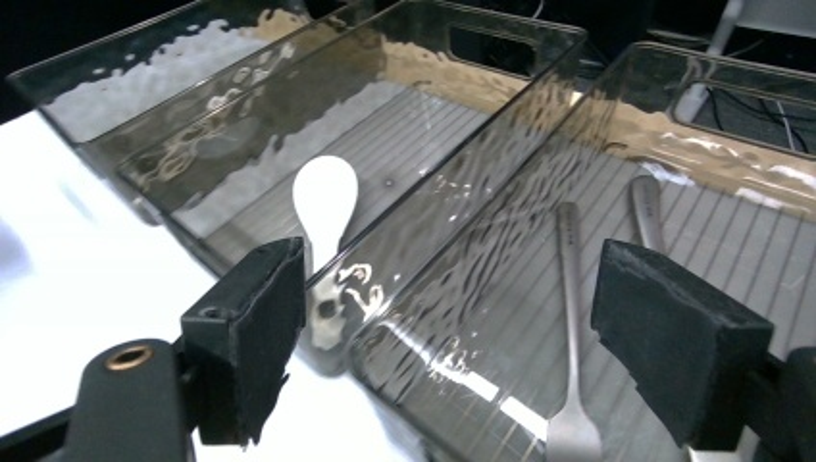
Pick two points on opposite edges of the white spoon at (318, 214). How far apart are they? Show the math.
Real size ≈ 3.5 cm
Endpoints: (299, 214), (351, 214)
Size in pixels = 351 − 299 = 52 px
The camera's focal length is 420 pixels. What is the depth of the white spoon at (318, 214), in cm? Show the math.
Depth = focal length × real size / size in pixels = 420 × 3.5 / 52 = 28.3 cm
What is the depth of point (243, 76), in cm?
30.3
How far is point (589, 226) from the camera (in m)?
0.259
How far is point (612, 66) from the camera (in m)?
0.246
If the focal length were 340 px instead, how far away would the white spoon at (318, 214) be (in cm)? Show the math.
Depth = focal length × real size / size in pixels = 340 × 3.5 / 52 = 22.9 cm
